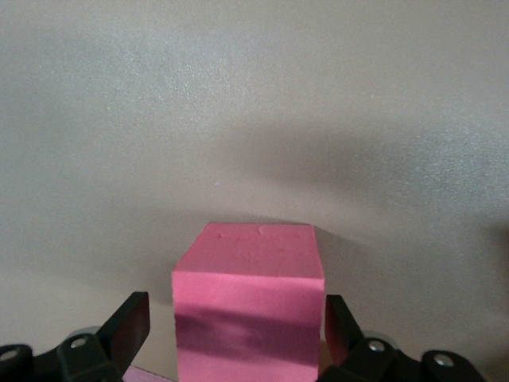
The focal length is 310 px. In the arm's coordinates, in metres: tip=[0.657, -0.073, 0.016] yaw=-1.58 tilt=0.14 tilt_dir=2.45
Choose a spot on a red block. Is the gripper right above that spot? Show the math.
Red block: at (248, 307)
Going straight down, the gripper lands at: (237, 311)
Error right in the image ≈ 0.011 m
Error up in the image ≈ 0.027 m
Image right, in the arm's axes = (cos(yaw), sin(yaw)) = (cos(-1.58), sin(-1.58)) = (-0.009, -1.000)
Image up, in the arm's axes = (-sin(yaw), cos(yaw)) = (1.000, -0.009)
Move = error right × image right + error up × image up = 0.011 × (-0.009, -1.000) + 0.027 × (1.000, -0.009) = (0.027, -0.011) m
Goal = tip + move = (0.657, -0.073) + (0.027, -0.011) = (0.684, -0.084) m
Distance to move = √(0.027² + (-0.011)²) = 0.029 m
Lined up (within 0.02 m)? 0.029 ≥ 0.02, so no
